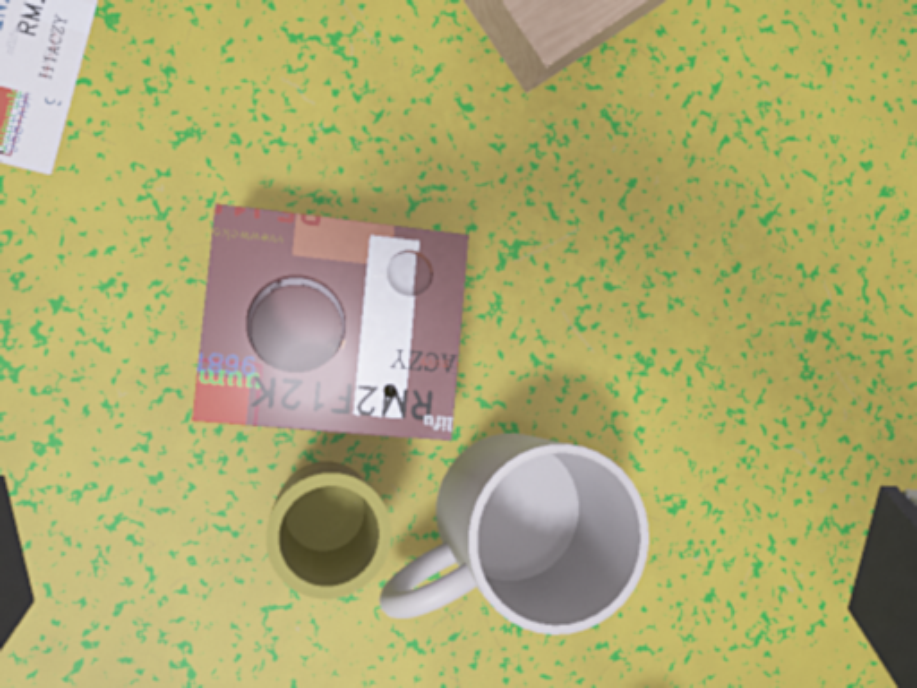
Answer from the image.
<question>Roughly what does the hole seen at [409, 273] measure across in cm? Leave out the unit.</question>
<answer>2</answer>
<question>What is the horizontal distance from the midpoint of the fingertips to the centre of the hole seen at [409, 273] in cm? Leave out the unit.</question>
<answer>7</answer>
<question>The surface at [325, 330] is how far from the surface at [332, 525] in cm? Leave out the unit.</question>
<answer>9</answer>
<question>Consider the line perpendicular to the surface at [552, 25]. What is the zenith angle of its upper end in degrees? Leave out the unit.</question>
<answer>0</answer>
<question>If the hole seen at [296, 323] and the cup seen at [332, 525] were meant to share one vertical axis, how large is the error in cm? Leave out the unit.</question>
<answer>8</answer>
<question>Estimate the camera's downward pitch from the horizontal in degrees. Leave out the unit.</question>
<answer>79</answer>
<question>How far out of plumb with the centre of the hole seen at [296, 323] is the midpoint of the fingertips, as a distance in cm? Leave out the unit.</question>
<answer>5</answer>
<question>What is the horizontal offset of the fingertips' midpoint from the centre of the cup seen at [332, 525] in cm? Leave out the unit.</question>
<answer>4</answer>
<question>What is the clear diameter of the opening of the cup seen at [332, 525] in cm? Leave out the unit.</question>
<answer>4</answer>
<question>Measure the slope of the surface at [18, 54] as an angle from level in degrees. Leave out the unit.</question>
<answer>0</answer>
